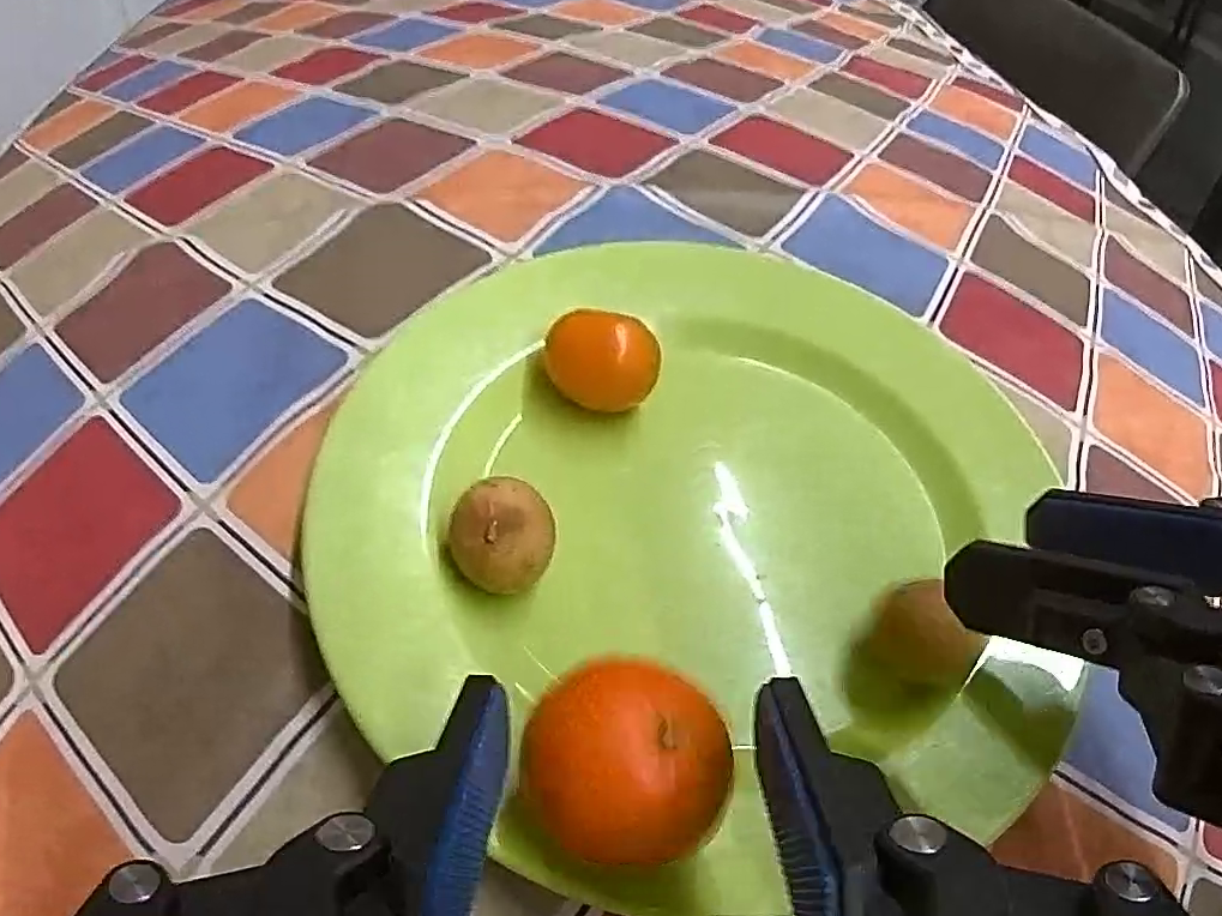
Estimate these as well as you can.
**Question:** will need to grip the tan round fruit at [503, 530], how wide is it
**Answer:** 26 mm

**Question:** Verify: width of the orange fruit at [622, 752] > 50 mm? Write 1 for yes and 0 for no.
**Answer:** 0

